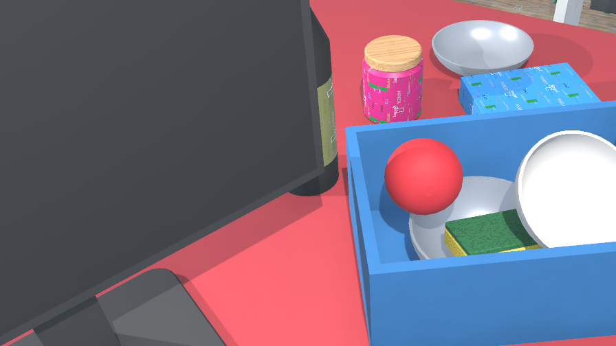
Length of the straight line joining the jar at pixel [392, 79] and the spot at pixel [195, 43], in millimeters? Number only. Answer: 379
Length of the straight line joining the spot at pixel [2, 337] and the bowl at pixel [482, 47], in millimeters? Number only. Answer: 775
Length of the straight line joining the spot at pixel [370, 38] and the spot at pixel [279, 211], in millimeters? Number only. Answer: 427
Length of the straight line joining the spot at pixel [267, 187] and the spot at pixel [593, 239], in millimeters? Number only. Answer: 312
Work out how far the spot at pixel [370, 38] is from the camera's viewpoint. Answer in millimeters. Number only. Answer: 1023
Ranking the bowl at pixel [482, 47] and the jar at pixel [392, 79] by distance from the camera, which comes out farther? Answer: bowl
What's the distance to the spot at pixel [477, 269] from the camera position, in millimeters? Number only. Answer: 492
